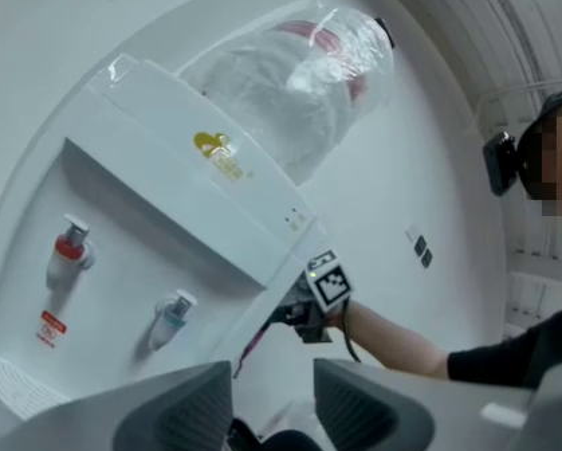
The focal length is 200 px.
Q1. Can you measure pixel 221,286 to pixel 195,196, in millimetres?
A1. 103 millimetres

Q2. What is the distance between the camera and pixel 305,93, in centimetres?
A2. 25.4 centimetres

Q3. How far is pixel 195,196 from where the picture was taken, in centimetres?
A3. 16.6 centimetres

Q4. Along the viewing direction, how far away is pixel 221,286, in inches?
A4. 8.2 inches

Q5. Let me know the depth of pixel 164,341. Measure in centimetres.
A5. 14.0 centimetres

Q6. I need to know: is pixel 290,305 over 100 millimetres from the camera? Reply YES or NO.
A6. YES

